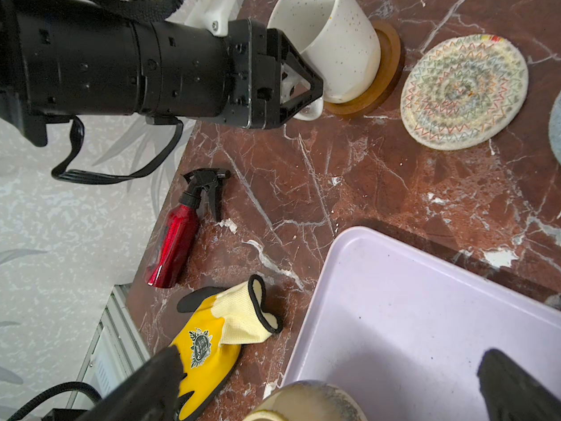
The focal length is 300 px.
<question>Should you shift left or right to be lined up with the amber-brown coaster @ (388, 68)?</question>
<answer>right</answer>
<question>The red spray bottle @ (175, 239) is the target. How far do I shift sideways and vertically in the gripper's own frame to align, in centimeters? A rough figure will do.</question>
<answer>left by 22 cm, down by 18 cm</answer>
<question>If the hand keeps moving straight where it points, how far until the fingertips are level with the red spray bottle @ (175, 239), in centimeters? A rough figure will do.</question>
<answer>approx. 31 cm</answer>
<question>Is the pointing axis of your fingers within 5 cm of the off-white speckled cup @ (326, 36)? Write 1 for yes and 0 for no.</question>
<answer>0</answer>
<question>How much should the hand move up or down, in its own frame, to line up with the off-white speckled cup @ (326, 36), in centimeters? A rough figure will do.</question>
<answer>up by 8 cm</answer>
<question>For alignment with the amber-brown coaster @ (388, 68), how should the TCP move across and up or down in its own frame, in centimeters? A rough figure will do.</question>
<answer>right by 7 cm, up by 5 cm</answer>
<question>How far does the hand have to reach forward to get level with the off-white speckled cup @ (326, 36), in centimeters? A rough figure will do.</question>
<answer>approx. 22 cm</answer>
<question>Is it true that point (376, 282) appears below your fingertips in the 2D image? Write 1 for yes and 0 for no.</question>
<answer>0</answer>
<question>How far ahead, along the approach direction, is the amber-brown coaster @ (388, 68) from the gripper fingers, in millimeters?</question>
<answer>approx. 273 mm</answer>
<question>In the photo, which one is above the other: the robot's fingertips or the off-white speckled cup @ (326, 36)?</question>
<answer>the off-white speckled cup @ (326, 36)</answer>
